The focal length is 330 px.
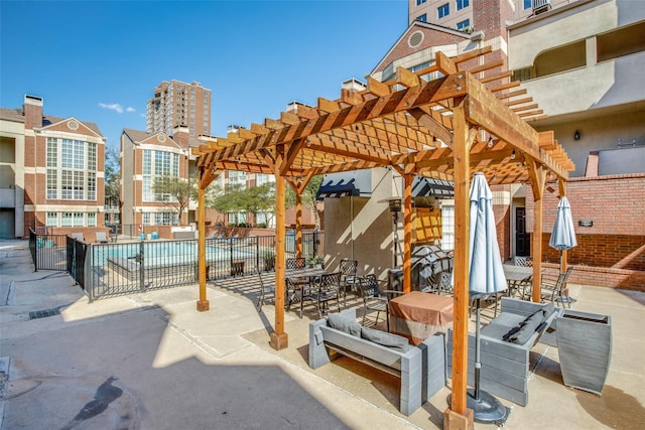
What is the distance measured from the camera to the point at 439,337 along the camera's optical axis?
3.71 metres

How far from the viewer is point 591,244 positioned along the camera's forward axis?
10219mm

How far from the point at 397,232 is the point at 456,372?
18.1 ft

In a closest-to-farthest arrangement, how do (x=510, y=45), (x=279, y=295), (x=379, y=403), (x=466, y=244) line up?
1. (x=466, y=244)
2. (x=379, y=403)
3. (x=279, y=295)
4. (x=510, y=45)

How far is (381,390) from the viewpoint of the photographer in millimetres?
3766

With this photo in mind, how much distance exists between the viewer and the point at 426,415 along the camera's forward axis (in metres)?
3.29

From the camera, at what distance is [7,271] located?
12.0 meters

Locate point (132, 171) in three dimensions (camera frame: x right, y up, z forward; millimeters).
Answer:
(-20974, 4784, 36031)

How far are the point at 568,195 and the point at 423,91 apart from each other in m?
9.46

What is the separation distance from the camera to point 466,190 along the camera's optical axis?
2.93 meters

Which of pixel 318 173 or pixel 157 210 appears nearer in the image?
pixel 318 173

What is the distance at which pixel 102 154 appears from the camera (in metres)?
33.3

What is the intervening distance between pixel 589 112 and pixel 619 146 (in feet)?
5.64

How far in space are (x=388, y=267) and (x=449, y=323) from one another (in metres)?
4.13

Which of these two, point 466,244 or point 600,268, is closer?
point 466,244

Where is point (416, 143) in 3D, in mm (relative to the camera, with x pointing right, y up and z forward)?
(1889, 1435, 6543)

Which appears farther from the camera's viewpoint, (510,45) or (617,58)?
(510,45)

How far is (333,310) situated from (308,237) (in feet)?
21.7

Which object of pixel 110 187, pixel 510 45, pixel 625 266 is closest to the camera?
pixel 625 266

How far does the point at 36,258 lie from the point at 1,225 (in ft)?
84.8

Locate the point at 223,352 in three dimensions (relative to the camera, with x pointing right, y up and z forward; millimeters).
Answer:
(-1460, -2031, 4801)

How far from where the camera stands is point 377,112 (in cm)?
367

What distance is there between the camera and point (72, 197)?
3125 cm
